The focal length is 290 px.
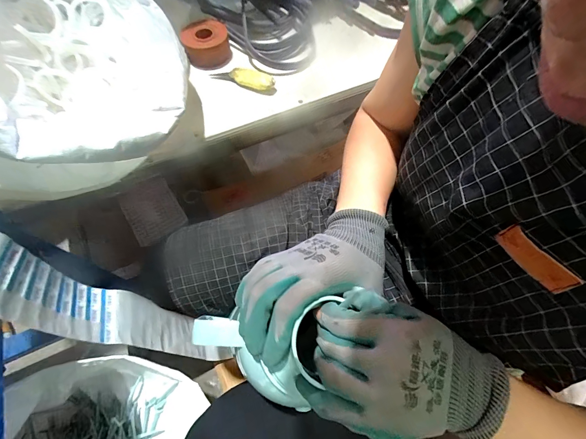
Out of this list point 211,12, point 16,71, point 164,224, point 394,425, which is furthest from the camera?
point 164,224

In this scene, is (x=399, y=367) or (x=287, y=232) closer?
(x=399, y=367)

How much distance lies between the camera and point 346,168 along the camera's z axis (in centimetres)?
39.6

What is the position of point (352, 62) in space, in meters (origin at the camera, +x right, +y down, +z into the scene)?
(0.161, -0.424, 0.786)

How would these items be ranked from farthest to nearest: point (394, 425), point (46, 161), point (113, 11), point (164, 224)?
1. point (164, 224)
2. point (113, 11)
3. point (46, 161)
4. point (394, 425)

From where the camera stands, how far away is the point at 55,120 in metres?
0.459

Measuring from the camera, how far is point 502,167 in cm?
21.2

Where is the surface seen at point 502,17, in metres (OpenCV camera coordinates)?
(0.139, -0.135, 0.194)

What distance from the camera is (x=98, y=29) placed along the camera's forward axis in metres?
0.493

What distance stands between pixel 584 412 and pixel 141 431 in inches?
29.49

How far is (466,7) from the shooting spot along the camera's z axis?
203mm

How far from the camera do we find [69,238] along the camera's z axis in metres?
1.056

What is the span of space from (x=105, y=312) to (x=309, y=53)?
0.697 meters

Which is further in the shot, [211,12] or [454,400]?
[211,12]

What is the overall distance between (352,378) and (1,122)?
461mm

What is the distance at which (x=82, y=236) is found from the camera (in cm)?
107.4

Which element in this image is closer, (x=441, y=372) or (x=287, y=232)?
(x=441, y=372)

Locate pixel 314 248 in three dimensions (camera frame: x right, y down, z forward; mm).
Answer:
(20, 28, 281)

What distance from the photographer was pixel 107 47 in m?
0.507

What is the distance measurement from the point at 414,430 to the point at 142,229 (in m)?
1.179

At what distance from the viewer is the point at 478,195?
0.745 ft

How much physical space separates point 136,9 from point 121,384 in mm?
751

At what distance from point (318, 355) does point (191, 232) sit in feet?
0.902
